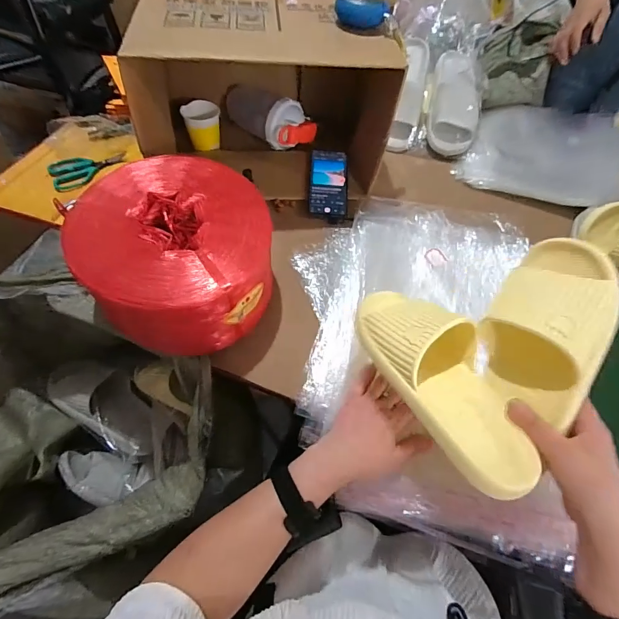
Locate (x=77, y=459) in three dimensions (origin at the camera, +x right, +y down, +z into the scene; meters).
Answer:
(-0.453, 0.292, 0.717)

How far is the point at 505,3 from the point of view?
211.9 cm

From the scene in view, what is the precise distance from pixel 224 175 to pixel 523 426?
509 millimetres

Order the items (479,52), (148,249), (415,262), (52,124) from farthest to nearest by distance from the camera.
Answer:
(479,52), (52,124), (415,262), (148,249)

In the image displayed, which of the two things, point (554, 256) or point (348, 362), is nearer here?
point (554, 256)

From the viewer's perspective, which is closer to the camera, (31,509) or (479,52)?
(31,509)

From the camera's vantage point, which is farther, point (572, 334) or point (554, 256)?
point (554, 256)

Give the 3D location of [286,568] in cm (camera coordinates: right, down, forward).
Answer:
(-2.8, 31.7, 45.1)

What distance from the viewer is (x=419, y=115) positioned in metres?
0.861

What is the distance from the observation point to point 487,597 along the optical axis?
47.2 centimetres

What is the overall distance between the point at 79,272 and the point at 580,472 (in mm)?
573

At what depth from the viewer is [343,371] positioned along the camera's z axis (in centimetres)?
51.0

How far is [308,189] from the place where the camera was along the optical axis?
716 millimetres

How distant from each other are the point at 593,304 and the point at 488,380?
0.410 feet

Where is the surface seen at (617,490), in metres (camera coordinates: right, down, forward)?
(0.267, 0.157, 0.319)

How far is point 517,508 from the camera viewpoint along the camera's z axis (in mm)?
417

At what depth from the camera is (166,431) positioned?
0.704m

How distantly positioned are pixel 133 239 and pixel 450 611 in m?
0.615

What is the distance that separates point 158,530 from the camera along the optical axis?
1.674 feet

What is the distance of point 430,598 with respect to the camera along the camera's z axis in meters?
0.457

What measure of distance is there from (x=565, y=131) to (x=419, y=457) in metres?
0.919

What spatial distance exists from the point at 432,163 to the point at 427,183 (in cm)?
7.6

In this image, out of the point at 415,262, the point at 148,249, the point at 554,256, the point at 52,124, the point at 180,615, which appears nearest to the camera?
the point at 180,615
